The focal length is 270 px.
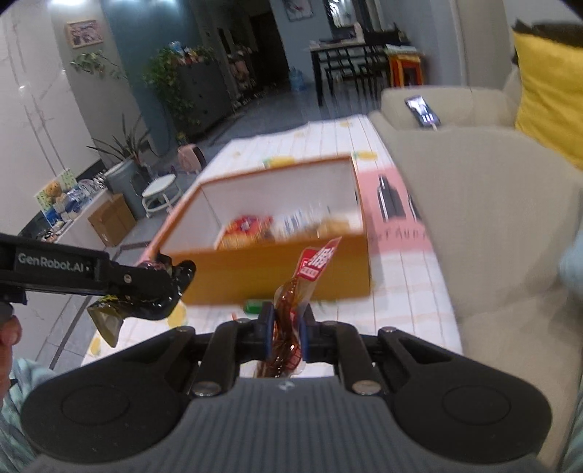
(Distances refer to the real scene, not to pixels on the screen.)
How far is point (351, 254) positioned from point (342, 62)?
3.905 m

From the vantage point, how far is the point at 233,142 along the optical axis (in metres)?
1.094

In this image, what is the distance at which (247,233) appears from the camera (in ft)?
1.574

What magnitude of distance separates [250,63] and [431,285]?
5940 millimetres

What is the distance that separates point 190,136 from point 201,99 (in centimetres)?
49.7

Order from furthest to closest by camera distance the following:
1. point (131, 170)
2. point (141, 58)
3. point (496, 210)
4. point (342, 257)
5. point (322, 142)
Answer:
point (141, 58) → point (131, 170) → point (322, 142) → point (496, 210) → point (342, 257)

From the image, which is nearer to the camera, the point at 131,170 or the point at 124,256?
the point at 124,256

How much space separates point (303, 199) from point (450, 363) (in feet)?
1.491

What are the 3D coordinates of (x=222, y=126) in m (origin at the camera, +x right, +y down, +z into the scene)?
(-0.866, -1.583, 3.299)

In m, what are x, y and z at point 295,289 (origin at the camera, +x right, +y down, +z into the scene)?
(0.004, 0.022, 0.144)

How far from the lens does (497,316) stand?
0.280m

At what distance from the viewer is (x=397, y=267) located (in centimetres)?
37.2

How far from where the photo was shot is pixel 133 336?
0.386 m

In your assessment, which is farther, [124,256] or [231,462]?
[124,256]

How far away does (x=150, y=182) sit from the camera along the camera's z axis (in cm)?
188.9

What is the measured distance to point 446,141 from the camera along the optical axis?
0.649 m

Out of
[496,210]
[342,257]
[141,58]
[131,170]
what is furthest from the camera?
[141,58]

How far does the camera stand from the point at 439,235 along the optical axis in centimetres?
40.8

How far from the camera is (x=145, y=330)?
39.2 cm

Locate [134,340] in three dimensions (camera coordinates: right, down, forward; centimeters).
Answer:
(-25.4, 15.4, 38.0)

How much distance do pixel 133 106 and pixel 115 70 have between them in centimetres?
45.9

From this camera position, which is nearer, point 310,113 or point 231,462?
point 231,462

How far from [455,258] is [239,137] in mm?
2692
